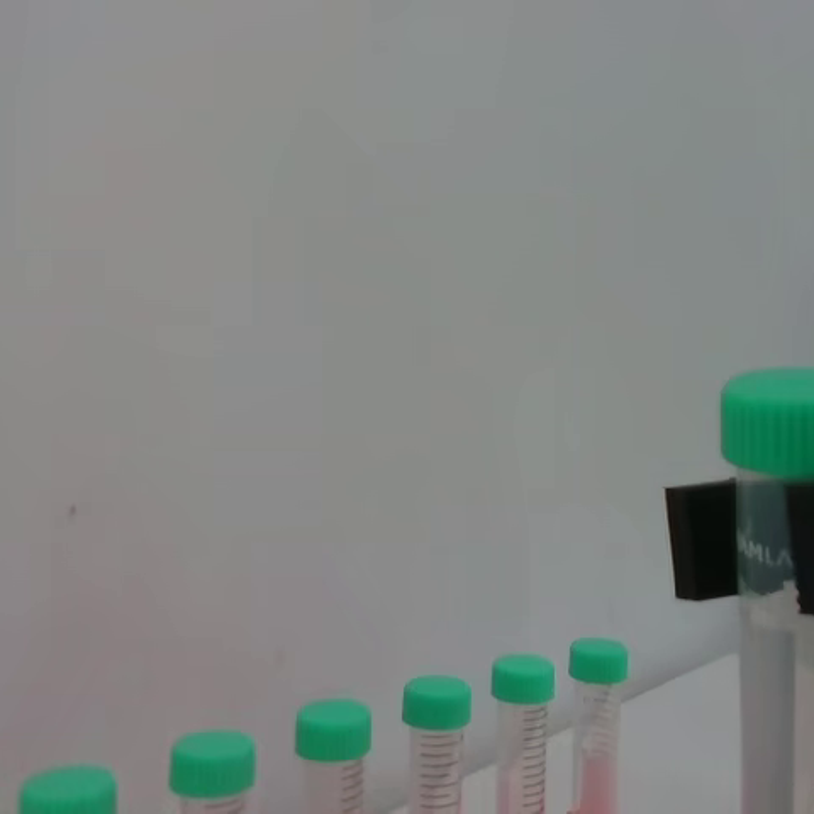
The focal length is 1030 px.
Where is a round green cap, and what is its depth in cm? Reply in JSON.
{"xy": [329, 728], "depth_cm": 28.6}
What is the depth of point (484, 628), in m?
0.593
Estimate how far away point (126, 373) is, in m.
0.408
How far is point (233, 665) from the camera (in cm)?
45.9
